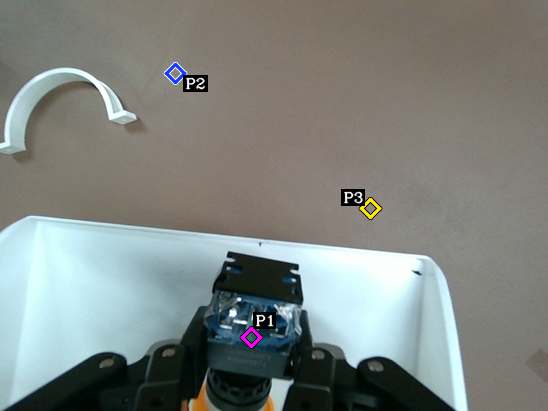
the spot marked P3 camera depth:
40.0cm.
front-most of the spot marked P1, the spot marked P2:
The spot marked P1.
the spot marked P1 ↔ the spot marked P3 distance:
30.3cm.
